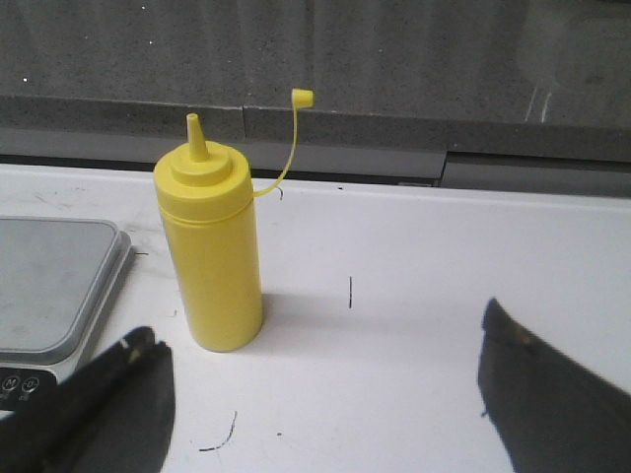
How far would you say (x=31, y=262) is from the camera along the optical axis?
1.361 ft

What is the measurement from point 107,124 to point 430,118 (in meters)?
0.345

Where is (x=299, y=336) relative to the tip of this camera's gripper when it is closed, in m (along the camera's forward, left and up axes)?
(0.294, 0.014, -0.062)

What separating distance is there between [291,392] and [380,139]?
0.911ft

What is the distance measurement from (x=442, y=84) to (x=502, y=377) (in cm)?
50.2

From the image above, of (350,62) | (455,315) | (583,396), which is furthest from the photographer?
(350,62)

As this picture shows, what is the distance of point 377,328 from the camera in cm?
41.9

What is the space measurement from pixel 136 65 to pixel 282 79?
6.87 inches

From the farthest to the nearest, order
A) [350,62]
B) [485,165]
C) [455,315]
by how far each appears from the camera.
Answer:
[350,62], [485,165], [455,315]

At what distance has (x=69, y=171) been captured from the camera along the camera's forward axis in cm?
57.5

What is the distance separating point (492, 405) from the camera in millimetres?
109

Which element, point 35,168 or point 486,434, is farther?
point 35,168

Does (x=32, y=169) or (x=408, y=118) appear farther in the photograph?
(x=32, y=169)

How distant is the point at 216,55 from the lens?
1.970 ft

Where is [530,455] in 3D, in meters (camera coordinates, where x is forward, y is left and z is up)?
(0.092, -0.041, -0.043)

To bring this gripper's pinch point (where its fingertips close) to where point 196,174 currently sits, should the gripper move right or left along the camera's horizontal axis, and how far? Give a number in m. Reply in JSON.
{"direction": "left", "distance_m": 0.072}

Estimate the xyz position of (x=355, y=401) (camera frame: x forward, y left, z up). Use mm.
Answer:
(369, -33, -133)

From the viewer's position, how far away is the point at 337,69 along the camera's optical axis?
1.897 feet

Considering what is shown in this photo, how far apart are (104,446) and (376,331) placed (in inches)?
13.65

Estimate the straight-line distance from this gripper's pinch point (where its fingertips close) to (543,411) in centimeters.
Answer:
4.8

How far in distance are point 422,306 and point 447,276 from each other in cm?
4.7

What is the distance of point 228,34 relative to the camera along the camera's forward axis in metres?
0.649

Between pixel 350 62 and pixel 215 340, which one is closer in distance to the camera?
pixel 215 340

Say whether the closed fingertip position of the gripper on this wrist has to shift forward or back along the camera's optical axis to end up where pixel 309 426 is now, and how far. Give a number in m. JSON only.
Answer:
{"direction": "forward", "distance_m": 0.237}

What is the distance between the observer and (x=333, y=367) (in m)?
0.390

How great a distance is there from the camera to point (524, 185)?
0.564m

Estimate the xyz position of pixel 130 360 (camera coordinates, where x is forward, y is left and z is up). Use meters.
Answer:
(0.095, 0.035, -0.026)
